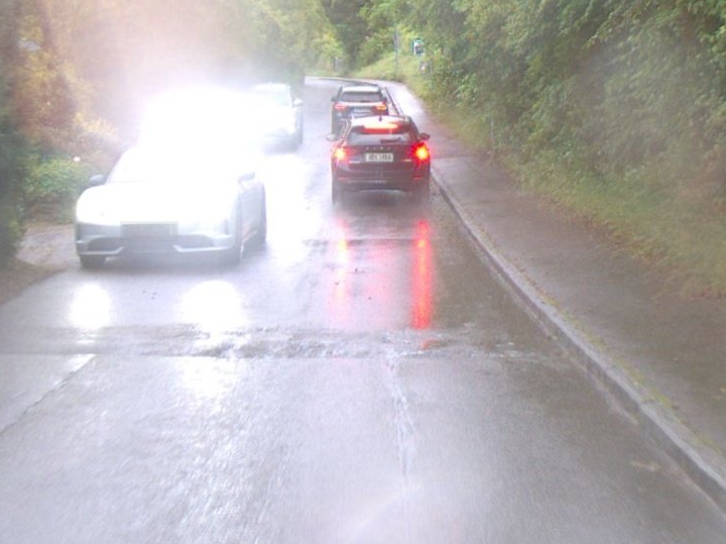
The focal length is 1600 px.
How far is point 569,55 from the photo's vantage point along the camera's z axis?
25775 millimetres

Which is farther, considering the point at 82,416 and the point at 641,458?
the point at 82,416

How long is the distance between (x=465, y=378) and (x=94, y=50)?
2969cm

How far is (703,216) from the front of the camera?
55.3 ft

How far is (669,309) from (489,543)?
693cm

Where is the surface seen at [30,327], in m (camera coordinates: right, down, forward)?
(-2.78, 0.44, 13.51)

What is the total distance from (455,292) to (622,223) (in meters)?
5.33

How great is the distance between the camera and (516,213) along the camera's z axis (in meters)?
24.2

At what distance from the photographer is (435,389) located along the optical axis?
1029 cm

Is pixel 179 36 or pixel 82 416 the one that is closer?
pixel 82 416

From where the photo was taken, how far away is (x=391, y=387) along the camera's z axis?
10.5 metres

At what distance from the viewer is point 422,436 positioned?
8906 mm

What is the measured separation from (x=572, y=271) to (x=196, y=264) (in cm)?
527

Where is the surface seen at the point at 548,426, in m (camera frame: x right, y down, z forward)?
(1.04, 0.82, 9.02)

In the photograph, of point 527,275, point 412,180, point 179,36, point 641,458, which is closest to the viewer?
point 641,458

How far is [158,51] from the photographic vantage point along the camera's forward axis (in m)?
38.0

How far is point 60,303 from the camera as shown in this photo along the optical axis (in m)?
15.3

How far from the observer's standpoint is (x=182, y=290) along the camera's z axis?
650 inches

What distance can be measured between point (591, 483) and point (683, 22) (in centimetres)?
902

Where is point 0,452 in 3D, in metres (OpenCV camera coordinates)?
(-1.84, 0.87, 8.27)

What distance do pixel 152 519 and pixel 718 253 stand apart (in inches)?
310

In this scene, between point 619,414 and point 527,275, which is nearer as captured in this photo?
point 619,414

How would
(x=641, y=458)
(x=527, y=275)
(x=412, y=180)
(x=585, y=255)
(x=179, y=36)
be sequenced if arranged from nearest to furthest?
1. (x=641, y=458)
2. (x=527, y=275)
3. (x=585, y=255)
4. (x=412, y=180)
5. (x=179, y=36)
